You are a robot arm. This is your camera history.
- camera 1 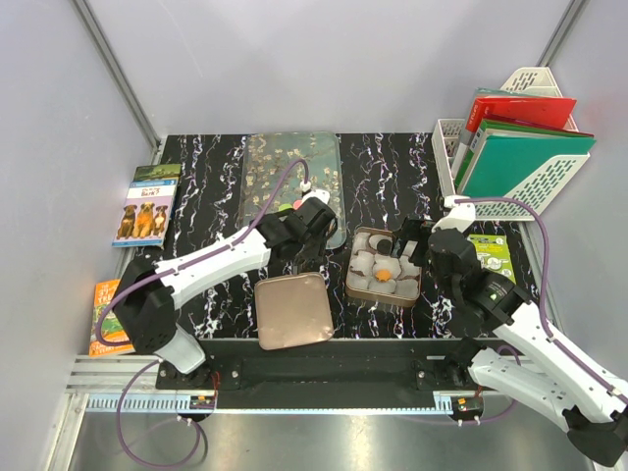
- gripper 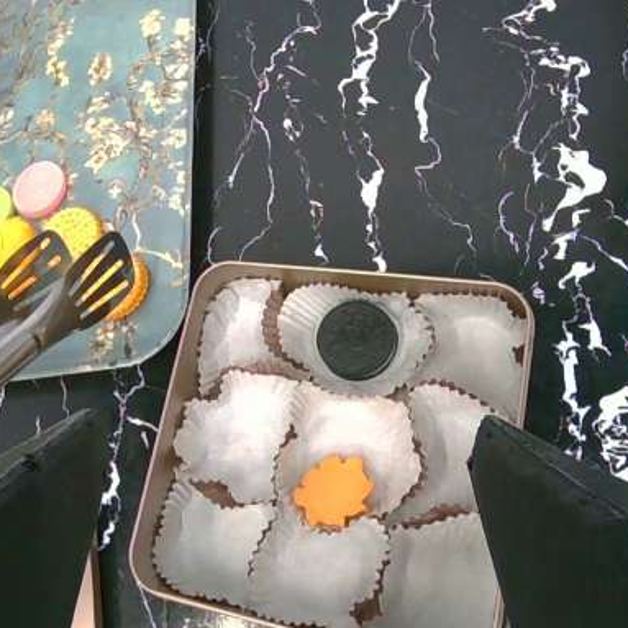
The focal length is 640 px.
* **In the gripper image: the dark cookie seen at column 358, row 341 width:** 2 inches
